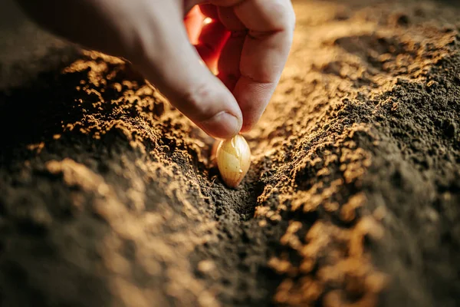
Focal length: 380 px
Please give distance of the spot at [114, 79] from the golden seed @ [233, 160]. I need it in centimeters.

7.3

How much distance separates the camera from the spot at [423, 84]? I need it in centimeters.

16.1

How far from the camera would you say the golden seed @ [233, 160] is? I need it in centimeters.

16.1

